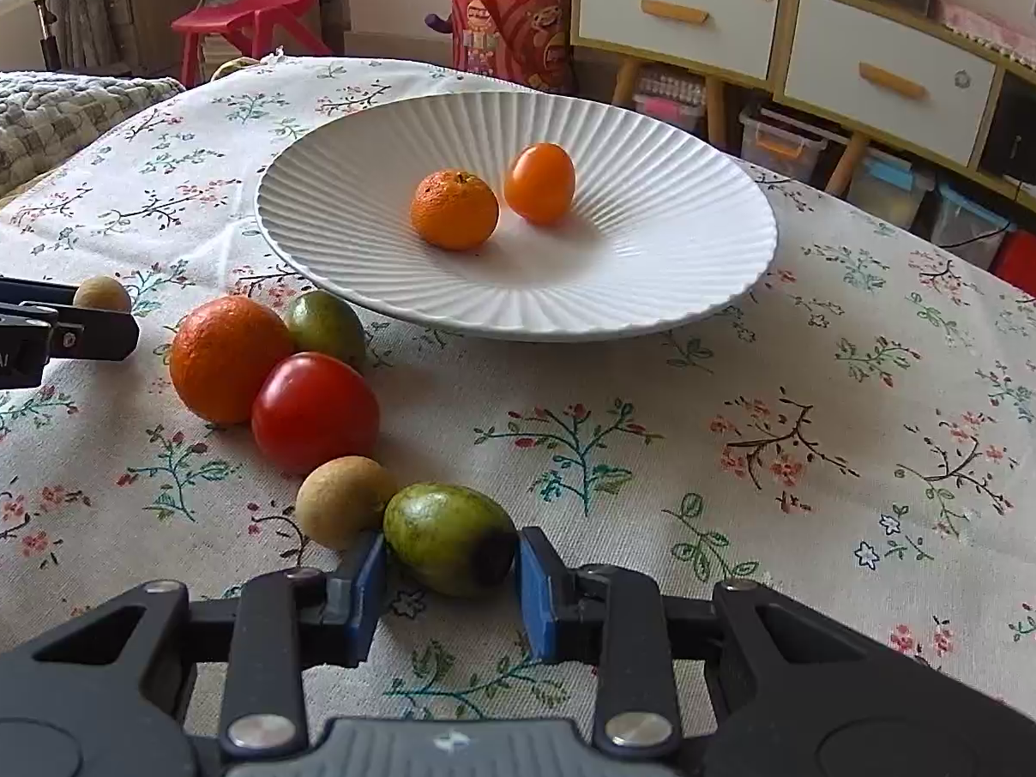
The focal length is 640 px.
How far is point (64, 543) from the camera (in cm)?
16.9
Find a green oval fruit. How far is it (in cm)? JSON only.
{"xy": [448, 539], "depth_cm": 13.4}
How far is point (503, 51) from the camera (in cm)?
114.1
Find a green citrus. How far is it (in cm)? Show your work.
Pixel: (328, 326)
Edge pixels: (284, 311), (367, 341)
Size in pixels = sqrt((367 - 284)^2 + (341 - 311)^2) = 88 px
Actual size: about 3.1 cm
Distance = focal length * actual size / size in pixels = 640 * 3.1 / 88 = 22.5 cm
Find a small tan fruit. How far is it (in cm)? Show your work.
Pixel: (342, 502)
Edge pixels: (320, 545), (365, 457)
Size in pixels = sqrt((365 - 320)^2 + (545 - 457)^2) = 99 px
Actual size: about 2.6 cm
Distance = focal length * actual size / size in pixels = 640 * 2.6 / 99 = 16.8 cm
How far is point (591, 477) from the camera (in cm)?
18.8
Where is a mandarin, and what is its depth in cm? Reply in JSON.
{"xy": [454, 209], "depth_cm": 25.2}
